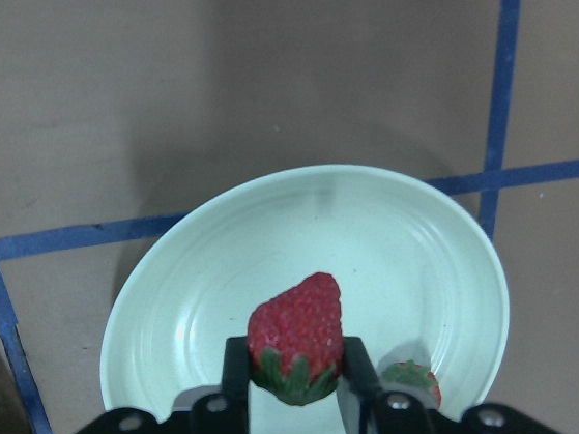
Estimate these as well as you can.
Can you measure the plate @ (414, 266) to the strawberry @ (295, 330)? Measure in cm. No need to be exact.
That's roughly 12 cm.
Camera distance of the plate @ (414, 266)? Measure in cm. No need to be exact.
Depth: 24 cm.
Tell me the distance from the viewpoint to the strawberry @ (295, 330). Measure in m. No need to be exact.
Around 0.14 m.
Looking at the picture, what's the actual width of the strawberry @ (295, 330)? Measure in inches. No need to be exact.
About 1 in across.
